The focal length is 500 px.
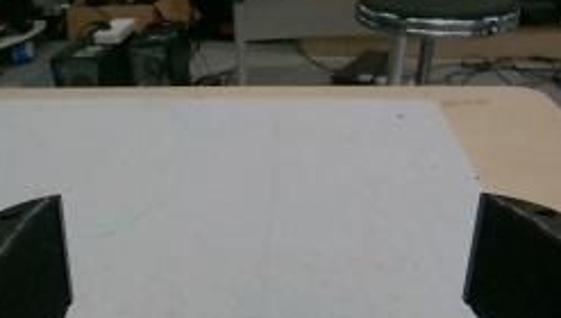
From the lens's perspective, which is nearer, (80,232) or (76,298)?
(76,298)

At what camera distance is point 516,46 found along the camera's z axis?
2.542 meters

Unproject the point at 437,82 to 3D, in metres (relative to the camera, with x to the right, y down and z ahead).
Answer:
(0.667, -0.324, 2.281)

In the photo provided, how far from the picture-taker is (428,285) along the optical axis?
0.232m

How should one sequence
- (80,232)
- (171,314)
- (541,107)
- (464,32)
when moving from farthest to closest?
1. (464,32)
2. (541,107)
3. (80,232)
4. (171,314)

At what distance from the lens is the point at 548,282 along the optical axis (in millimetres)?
84

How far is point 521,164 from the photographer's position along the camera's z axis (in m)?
0.371

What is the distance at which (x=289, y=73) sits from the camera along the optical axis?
7.983ft

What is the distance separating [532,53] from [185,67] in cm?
167.9

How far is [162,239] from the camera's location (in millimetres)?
257

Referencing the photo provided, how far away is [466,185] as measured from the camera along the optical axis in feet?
1.012

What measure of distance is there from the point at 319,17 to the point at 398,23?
2.892 feet

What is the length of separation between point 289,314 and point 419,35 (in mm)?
892

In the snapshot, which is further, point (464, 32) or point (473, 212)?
point (464, 32)

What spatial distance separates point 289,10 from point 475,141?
152.7 centimetres

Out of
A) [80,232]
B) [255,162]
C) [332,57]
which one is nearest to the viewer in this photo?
[80,232]

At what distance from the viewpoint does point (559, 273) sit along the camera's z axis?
0.082 meters

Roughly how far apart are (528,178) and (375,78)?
1.910 meters

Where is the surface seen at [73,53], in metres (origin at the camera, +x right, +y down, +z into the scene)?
(-0.676, -0.346, 1.569)

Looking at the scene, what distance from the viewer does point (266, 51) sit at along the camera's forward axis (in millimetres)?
2766

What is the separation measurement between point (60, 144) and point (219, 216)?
0.160 metres

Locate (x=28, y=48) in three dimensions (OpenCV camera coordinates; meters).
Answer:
(-1.449, -0.637, 2.728)

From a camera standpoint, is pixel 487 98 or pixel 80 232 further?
pixel 487 98
